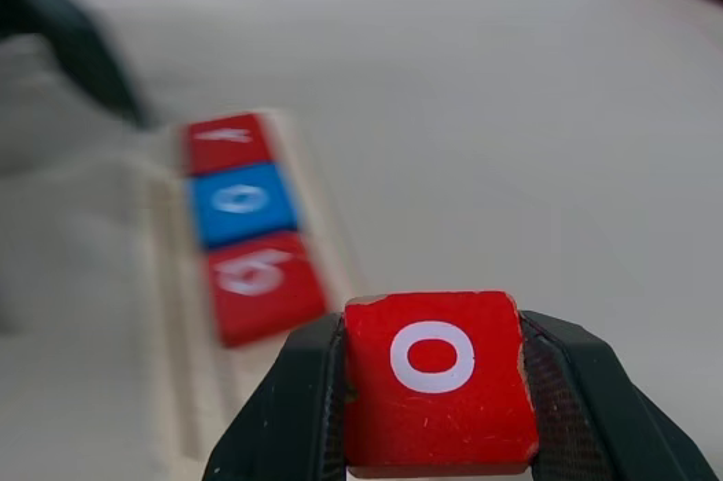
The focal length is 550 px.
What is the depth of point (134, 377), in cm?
14.0
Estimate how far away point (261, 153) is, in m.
0.188
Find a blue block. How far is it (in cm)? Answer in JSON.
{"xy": [242, 202], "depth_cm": 17.1}
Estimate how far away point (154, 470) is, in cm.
12.4
